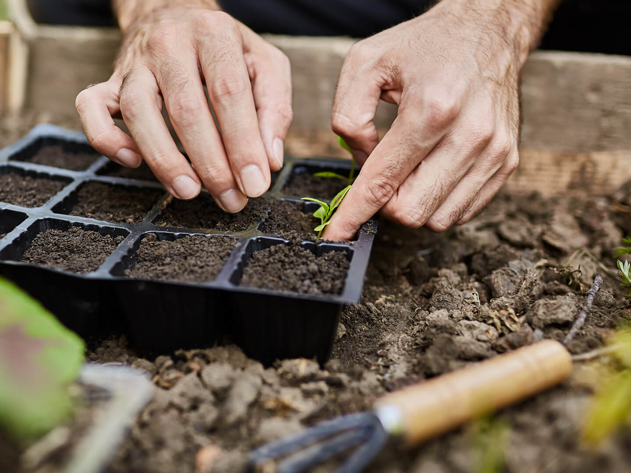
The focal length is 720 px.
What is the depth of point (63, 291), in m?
0.391
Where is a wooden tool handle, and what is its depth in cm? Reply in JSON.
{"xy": [473, 390], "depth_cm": 30.7}
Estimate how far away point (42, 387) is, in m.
0.259
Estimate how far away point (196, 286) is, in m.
0.364
